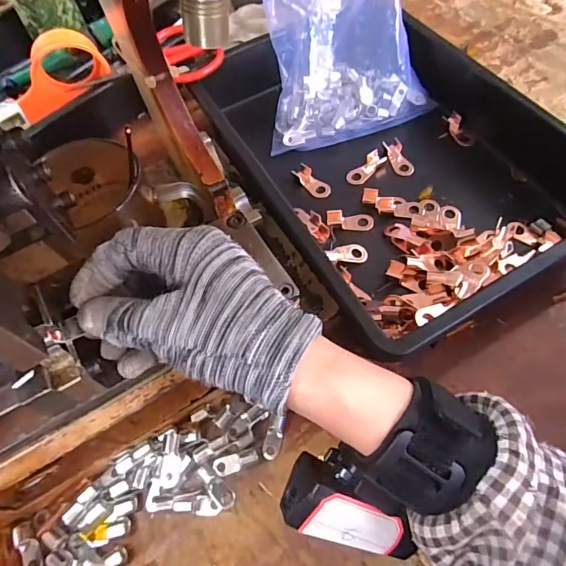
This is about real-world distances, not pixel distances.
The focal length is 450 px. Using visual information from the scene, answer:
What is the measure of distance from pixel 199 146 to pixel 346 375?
0.678ft

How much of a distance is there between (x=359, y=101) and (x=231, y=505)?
14.91 inches

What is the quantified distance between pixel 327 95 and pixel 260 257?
0.251m

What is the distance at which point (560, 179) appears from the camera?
0.380 m

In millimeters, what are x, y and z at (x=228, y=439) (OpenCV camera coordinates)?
(-39, 111, 328)

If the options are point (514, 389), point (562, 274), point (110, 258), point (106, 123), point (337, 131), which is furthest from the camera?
point (106, 123)

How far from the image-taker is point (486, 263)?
35.8 centimetres

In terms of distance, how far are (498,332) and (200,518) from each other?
0.832ft

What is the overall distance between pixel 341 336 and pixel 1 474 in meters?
0.230

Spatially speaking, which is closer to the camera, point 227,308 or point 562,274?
point 227,308

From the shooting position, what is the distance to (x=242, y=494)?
0.311 m

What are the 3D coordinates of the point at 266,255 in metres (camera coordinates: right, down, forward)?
(-0.011, -0.019, 0.303)

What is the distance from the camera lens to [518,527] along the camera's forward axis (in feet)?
0.595

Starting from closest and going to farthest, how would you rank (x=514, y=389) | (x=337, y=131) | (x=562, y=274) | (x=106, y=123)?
(x=514, y=389)
(x=562, y=274)
(x=337, y=131)
(x=106, y=123)

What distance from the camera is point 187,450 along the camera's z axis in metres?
0.318

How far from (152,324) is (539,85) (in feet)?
1.632

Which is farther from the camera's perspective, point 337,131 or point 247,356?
point 337,131

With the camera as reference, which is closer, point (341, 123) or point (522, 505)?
point (522, 505)

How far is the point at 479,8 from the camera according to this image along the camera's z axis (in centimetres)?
55.4

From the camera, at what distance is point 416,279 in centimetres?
36.6

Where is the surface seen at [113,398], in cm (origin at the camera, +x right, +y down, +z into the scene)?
(-9.8, 6.6, 26.7)

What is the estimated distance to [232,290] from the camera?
201 mm

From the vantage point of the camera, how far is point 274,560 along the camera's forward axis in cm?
29.2
